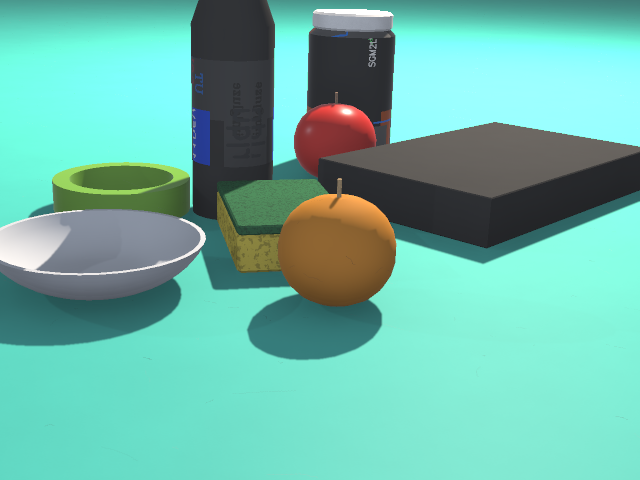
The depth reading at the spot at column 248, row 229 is 0.558 m.
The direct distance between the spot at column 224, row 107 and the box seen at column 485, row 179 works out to 0.194 m.
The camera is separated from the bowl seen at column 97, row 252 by 0.578 m.
